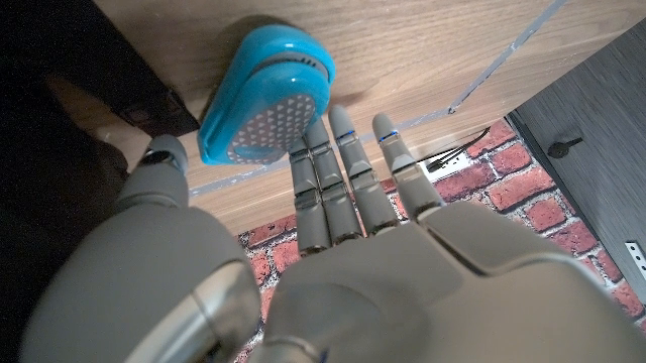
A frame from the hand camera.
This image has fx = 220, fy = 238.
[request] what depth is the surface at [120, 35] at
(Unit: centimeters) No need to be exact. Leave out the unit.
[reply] 8
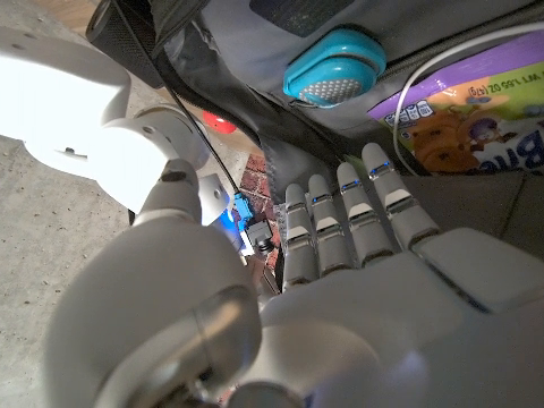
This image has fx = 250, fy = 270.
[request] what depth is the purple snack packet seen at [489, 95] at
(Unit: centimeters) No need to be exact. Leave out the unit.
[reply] 16
